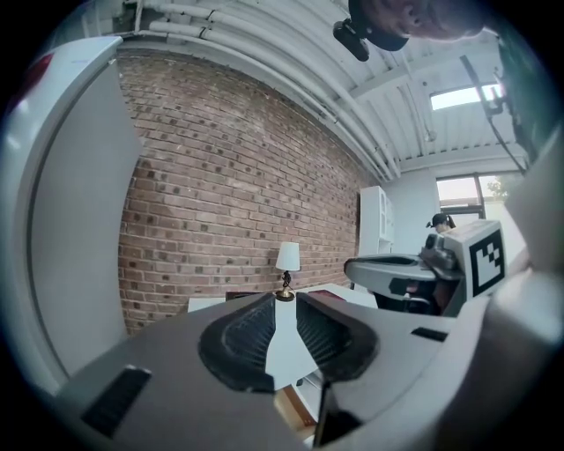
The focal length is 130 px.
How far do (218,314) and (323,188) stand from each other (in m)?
1.34

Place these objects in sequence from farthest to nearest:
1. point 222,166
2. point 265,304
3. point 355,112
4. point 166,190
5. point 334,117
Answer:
point 334,117 → point 355,112 → point 222,166 → point 166,190 → point 265,304

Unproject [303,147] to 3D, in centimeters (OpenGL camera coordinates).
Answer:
(17.5, 74.0, -113.4)

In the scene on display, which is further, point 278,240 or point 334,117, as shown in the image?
point 334,117

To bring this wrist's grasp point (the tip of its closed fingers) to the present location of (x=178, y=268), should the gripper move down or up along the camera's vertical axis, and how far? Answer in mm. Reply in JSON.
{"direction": "down", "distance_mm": 170}

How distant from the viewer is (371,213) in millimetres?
1496

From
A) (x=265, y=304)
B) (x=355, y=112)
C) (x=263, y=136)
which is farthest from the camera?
(x=355, y=112)

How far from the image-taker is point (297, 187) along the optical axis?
3.504ft

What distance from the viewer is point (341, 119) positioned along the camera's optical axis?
1.23 meters

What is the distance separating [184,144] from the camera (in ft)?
1.95

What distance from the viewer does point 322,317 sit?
7.6 centimetres

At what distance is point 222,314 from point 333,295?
3.022 ft

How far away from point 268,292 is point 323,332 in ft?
3.01

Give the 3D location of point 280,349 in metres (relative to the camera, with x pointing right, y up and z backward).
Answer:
(-0.015, -0.437, -0.374)

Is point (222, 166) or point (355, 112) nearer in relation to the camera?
point (222, 166)

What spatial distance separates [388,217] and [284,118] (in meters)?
1.97

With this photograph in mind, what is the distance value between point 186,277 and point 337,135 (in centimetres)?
214.7

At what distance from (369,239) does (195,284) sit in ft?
5.78

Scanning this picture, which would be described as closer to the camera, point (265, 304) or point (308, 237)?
point (265, 304)

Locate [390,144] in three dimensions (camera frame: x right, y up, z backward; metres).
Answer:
(1.886, 1.473, -1.775)

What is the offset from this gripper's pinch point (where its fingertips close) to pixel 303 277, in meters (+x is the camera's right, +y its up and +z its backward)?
(0.151, -0.385, -0.974)

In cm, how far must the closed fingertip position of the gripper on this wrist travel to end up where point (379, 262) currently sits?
10.8

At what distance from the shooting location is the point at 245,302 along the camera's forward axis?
0.09 meters

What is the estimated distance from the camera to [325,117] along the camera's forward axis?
129.1 cm

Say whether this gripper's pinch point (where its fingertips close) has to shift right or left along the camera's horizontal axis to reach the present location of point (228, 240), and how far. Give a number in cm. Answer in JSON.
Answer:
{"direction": "left", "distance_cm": 34.0}

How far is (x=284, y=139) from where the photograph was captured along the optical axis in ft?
3.30

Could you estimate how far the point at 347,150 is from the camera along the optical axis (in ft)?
5.43
